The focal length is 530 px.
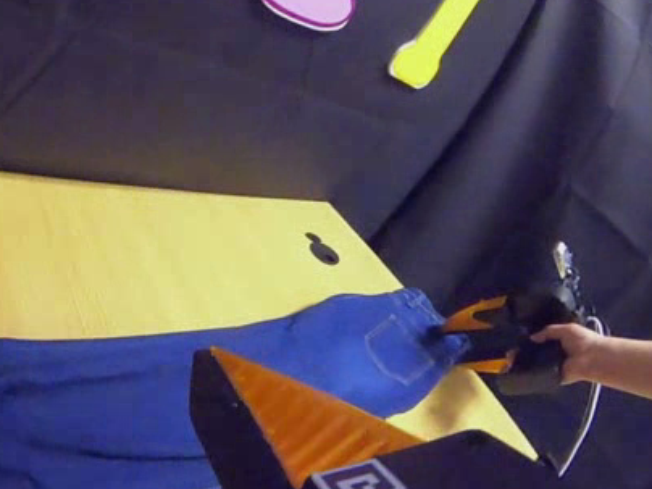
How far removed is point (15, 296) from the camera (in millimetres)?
384

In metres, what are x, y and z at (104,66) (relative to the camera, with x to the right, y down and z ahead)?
(-0.200, -0.187, 0.418)

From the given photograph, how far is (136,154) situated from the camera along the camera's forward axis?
1.822 ft

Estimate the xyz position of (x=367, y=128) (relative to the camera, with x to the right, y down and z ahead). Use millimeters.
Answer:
(69, -195, 790)

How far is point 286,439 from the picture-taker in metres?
0.115

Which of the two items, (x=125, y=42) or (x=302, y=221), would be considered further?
(x=302, y=221)

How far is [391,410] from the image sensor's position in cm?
57.5

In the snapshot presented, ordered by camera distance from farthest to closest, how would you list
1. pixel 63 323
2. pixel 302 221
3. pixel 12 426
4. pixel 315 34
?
pixel 302 221, pixel 315 34, pixel 63 323, pixel 12 426

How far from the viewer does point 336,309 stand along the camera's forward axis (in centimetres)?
66.0

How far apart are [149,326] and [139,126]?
0.246 metres

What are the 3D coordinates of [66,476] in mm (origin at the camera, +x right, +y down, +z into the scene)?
(-150, 194, 299)

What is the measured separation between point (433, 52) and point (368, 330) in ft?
1.470

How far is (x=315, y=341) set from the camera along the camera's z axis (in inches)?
23.31

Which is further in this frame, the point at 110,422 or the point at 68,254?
the point at 68,254

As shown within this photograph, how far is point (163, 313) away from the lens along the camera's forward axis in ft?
1.607

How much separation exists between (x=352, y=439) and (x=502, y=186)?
1.048 metres

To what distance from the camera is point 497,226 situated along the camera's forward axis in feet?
3.650

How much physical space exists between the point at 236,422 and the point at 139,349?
339 mm

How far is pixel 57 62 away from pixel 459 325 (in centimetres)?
62.4

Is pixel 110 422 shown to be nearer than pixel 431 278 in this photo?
Yes

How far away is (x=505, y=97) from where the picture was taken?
1007 millimetres

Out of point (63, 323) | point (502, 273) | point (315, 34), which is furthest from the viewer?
point (502, 273)
